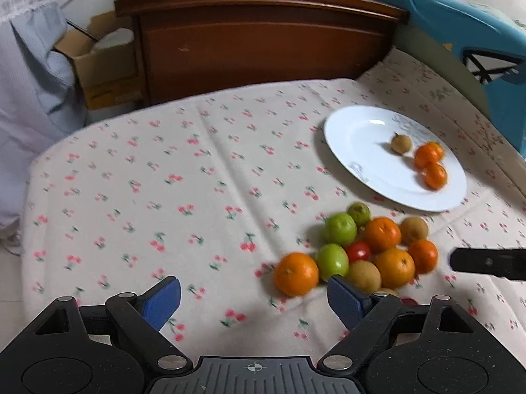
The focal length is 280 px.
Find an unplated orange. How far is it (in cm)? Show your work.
Location: (296, 274)
Endpoints: (280, 290), (312, 259)
Size in pixels = sqrt((312 - 280)^2 + (290 - 259)^2) = 45 px
Real size ≈ 3.2 cm
Distance = focal length * real size / size in pixels = 280 * 3.2 / 45 = 19.9 cm
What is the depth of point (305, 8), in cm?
35.2
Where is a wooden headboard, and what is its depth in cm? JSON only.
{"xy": [209, 38], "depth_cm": 36.4}
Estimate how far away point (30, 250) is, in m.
0.208
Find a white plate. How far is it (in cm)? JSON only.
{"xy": [359, 134], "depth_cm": 34.8}
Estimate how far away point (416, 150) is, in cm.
30.9
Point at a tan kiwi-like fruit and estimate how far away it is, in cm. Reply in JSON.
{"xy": [413, 228], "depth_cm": 23.1}
